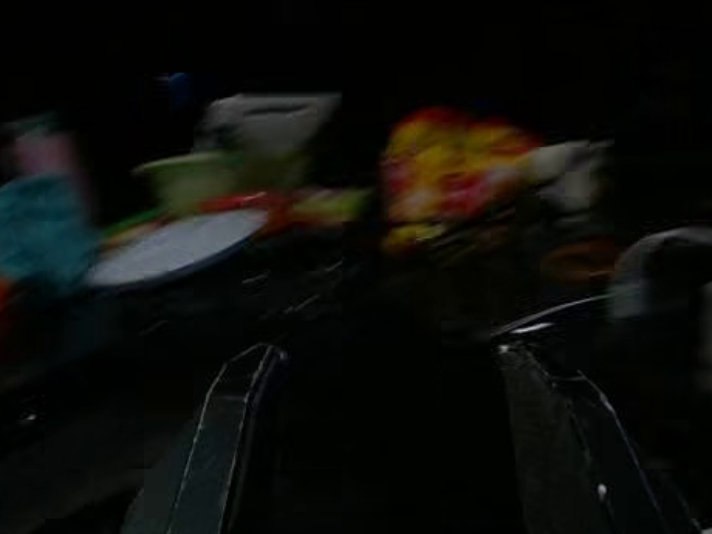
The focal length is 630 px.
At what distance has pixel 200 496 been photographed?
0.232ft

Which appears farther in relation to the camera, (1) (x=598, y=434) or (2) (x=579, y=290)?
(2) (x=579, y=290)

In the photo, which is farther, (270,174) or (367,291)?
(270,174)

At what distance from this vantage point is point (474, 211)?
597 mm

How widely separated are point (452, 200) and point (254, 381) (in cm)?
53.1

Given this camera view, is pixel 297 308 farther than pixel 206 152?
No

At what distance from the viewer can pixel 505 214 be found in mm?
574

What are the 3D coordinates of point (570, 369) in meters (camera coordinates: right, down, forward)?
(0.032, 0.015, 0.094)

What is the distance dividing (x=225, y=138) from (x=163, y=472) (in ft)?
2.68

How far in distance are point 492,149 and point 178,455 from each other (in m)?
0.59

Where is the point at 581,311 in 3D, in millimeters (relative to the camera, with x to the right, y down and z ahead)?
(130, 26, 366)

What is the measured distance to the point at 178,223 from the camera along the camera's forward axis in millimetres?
784

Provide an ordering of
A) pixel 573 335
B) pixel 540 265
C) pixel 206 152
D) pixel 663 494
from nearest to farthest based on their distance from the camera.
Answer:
pixel 663 494
pixel 573 335
pixel 540 265
pixel 206 152

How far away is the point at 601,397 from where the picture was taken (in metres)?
0.09

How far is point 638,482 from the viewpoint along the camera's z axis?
7.3 centimetres

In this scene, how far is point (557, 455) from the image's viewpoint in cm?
8.3

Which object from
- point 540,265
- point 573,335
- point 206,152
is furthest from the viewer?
point 206,152

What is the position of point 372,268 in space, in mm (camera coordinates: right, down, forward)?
(13, 1, 527)

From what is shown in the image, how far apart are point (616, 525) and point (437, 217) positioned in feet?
1.77

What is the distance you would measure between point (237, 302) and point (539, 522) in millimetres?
443

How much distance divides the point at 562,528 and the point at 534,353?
1.12 inches

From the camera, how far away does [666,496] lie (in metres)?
0.07

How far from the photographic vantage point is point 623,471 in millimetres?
74
